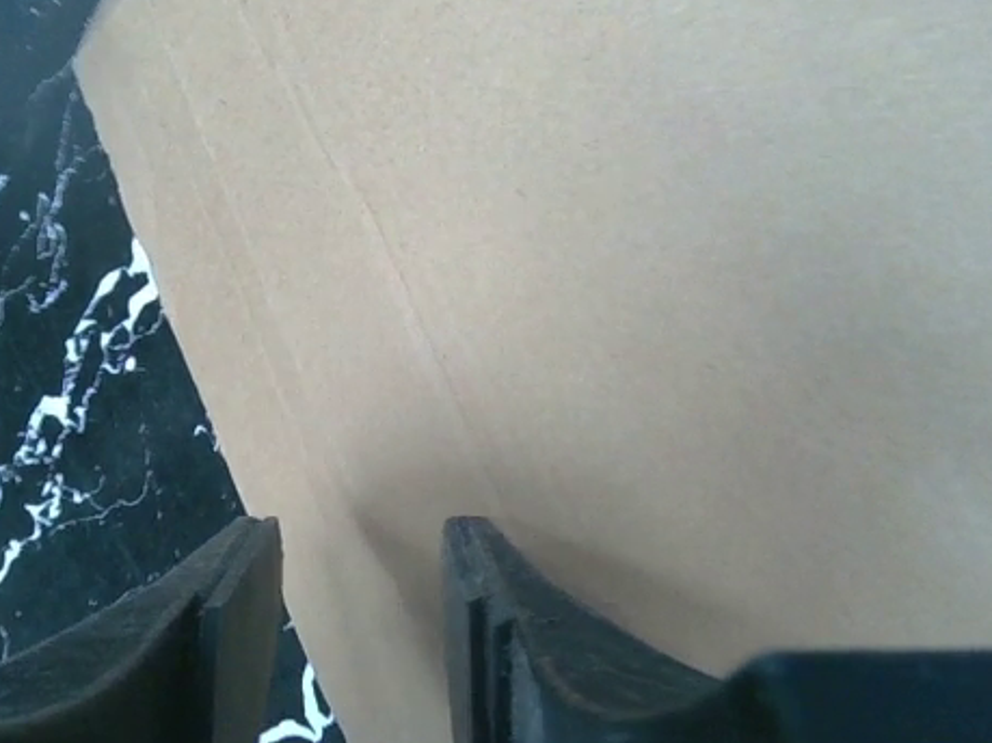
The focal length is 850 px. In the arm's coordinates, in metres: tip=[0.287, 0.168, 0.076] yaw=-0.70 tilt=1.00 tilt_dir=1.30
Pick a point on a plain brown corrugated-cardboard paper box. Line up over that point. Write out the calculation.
Plain brown corrugated-cardboard paper box: at (642, 236)
Where the gripper would land: (415, 522)
Offset right in the picture ≈ 0.045 m
Offset up in the picture ≈ 0.051 m
Picture right, in the arm's axes = (cos(yaw), sin(yaw)) = (cos(-0.70), sin(-0.70)) = (0.765, -0.644)
Picture up, in the arm's axes = (-sin(yaw), cos(yaw)) = (0.644, 0.765)
Move = offset right × picture right + offset up × picture up = 0.045 × (0.765, -0.644) + 0.051 × (0.644, 0.765) = (0.067, 0.010) m
Goal = tip + move = (0.287, 0.168) + (0.067, 0.010) = (0.354, 0.178) m
Length of the move = √(0.067² + 0.010²) = 0.068 m
Already lined up (within 0.02 m)? 0.068 ≥ 0.02, so no
